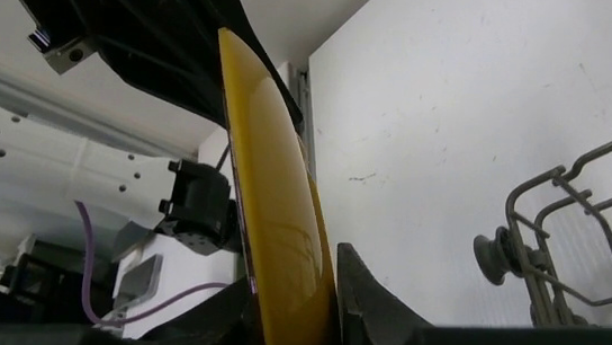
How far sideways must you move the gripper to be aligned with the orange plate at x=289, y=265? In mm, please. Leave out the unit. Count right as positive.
-2

